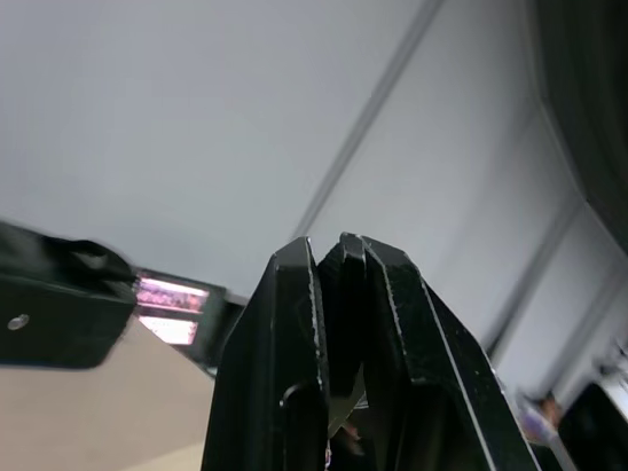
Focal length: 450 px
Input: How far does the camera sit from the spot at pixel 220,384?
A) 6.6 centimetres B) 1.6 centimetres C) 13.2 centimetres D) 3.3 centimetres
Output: A)
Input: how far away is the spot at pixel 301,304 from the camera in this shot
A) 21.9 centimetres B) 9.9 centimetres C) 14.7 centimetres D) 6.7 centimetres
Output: D)
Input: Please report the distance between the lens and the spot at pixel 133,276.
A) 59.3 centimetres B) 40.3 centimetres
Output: A)
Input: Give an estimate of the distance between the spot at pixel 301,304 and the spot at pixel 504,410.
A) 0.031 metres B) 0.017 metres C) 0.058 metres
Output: A)
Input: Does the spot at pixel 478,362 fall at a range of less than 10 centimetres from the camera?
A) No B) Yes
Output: B)
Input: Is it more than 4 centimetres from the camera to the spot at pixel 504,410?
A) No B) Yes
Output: B)
